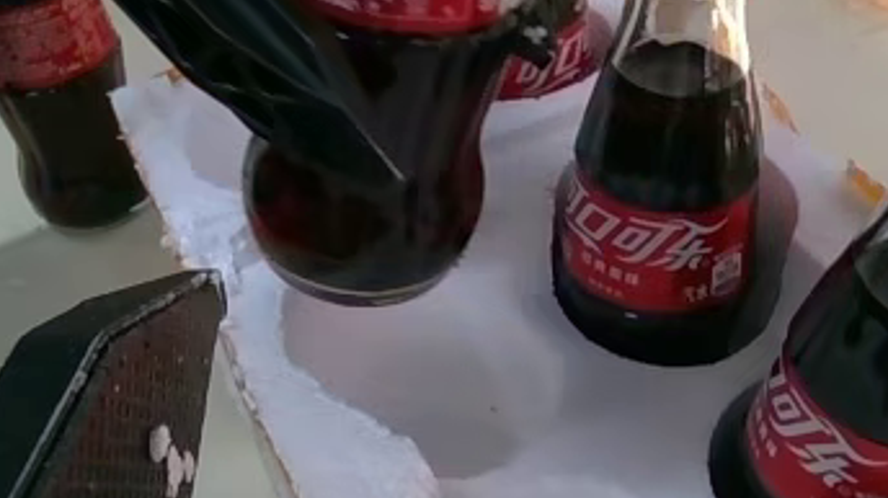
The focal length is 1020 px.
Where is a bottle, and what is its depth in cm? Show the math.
Pixel: (672, 187)
Endpoints: (585, 115), (760, 127)
Size in pixels = √((760 - 585)² + (127 - 115)²) = 175 px
True size ≈ 4.4 cm
Depth = focal length · true size / size in pixels = 1020 · 4.4 / 175 = 25.6 cm
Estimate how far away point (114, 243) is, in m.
0.431
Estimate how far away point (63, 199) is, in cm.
42.0
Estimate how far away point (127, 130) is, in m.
0.323
